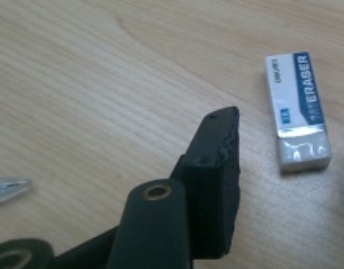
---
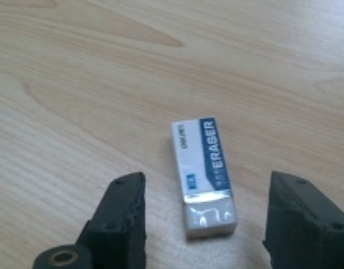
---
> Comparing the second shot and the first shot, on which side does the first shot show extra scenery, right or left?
Left
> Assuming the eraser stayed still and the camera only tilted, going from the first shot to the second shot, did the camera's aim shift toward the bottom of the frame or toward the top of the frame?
Toward the top of the frame
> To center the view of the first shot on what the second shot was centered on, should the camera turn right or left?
Right
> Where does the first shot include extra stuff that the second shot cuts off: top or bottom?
Bottom
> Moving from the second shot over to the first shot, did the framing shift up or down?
Down
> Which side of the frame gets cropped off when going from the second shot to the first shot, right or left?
Right
